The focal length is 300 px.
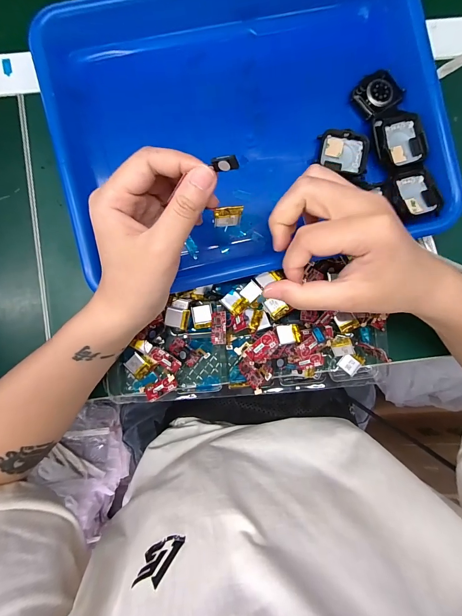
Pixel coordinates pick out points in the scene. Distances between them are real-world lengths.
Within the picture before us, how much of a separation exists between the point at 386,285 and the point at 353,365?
0.400ft

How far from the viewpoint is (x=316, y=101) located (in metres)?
0.281

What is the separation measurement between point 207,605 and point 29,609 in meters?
0.109

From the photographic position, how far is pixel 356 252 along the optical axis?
0.182 m

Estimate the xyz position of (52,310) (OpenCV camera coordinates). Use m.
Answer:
(-0.173, 0.003, 0.295)

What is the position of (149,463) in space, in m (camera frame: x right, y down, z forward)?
(-0.104, 0.199, 0.387)

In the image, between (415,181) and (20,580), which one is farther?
(415,181)

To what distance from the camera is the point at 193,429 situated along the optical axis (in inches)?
16.55

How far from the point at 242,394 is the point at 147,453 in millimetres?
197

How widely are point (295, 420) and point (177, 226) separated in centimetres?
26.2

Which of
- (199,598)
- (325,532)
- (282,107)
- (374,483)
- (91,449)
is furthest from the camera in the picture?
(91,449)

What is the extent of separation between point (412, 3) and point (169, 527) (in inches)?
18.71

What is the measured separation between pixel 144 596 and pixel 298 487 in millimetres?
142

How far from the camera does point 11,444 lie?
0.232 metres

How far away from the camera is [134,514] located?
0.288 m

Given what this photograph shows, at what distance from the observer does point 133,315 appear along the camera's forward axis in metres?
0.198

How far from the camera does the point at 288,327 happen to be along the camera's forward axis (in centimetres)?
26.7

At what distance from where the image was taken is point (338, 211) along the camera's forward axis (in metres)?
0.189

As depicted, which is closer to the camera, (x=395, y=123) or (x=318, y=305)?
(x=318, y=305)

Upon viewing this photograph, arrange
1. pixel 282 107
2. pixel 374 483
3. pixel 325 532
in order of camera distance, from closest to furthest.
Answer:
pixel 325 532 → pixel 374 483 → pixel 282 107

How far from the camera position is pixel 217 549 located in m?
0.206

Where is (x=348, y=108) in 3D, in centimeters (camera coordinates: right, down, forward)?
(10.8, -18.3, 27.7)
